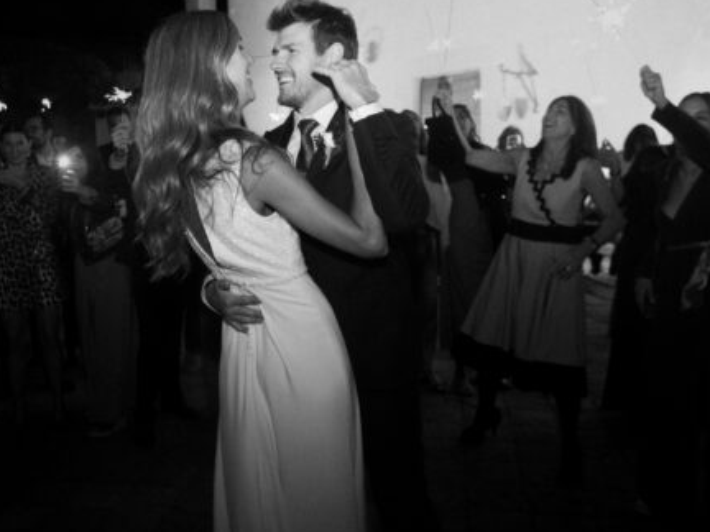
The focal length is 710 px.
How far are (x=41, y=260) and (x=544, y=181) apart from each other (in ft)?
10.8

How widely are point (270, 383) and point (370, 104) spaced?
938 mm

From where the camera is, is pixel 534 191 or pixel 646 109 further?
pixel 646 109

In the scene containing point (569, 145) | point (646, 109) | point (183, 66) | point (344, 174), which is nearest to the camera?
point (183, 66)

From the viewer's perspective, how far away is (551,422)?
525cm

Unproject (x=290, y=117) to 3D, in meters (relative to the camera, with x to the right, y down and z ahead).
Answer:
(-0.31, -0.70, 3.35)

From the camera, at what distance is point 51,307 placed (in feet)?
15.6

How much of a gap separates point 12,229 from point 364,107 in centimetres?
339

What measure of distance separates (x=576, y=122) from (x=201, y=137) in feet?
9.15

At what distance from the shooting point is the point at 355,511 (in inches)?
85.8

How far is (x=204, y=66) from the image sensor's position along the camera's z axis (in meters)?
2.07

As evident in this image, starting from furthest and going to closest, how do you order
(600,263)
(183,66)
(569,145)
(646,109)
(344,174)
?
1. (600,263)
2. (646,109)
3. (569,145)
4. (344,174)
5. (183,66)

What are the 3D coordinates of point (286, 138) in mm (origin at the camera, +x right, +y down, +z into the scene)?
(-336, -625, 3465)

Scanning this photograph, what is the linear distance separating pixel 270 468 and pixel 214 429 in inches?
113

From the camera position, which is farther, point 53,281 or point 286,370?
point 53,281

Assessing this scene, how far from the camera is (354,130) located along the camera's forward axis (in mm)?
2271

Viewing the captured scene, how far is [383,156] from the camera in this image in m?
2.35

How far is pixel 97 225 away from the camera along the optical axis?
15.0 feet

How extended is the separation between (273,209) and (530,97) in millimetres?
9194

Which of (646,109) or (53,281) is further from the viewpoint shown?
(646,109)

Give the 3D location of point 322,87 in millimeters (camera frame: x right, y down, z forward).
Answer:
(-125, -684, 2726)

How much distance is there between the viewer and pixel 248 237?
2096mm

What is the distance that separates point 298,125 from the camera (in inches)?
109
